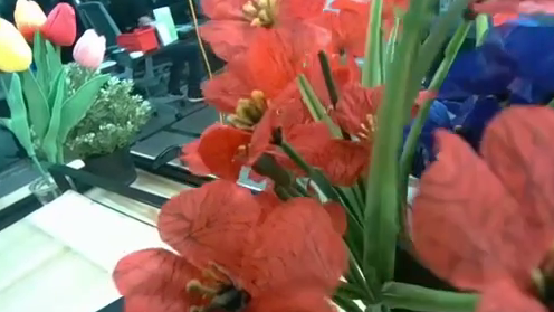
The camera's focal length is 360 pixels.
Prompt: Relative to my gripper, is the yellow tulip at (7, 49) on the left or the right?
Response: left

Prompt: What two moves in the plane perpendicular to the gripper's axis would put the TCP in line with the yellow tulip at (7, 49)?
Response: 24.4 cm to the left; 5.4 cm up

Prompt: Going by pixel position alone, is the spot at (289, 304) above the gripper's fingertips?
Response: no

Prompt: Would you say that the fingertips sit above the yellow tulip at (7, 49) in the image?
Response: no

